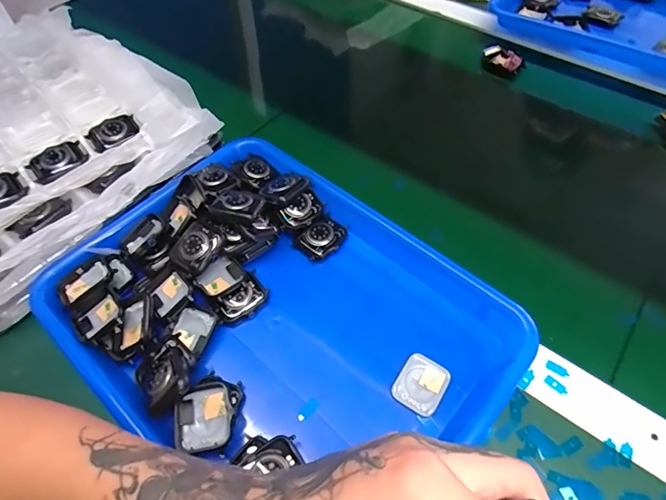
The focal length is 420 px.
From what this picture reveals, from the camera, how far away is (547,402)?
0.310 m

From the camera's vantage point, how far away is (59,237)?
1.133 feet

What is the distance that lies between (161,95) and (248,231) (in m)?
0.180

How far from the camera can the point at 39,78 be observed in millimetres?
459

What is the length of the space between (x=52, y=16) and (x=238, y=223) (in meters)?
0.373

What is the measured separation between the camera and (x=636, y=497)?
275 mm

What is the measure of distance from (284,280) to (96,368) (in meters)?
0.156

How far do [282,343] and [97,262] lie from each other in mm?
174

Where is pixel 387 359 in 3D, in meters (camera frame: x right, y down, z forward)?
(0.043, 0.087, 0.339)

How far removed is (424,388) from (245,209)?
201 mm

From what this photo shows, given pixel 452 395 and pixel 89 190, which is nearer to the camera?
pixel 452 395

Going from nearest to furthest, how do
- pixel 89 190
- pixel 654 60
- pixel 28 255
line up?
1. pixel 28 255
2. pixel 89 190
3. pixel 654 60

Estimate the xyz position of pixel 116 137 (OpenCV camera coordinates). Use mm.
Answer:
(-202, -105, 396)

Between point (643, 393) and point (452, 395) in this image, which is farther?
point (643, 393)

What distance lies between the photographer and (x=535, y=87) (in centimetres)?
53.5

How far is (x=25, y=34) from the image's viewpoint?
1.658 ft

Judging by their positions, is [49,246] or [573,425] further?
[49,246]

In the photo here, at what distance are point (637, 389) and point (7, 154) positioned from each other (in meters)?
0.676

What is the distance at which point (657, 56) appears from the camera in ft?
1.642

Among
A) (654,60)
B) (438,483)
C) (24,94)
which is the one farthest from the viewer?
(654,60)

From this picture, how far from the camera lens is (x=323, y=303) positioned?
0.359m

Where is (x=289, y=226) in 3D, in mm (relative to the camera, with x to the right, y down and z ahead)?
(-39, -22, 380)

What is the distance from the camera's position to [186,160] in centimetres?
40.5
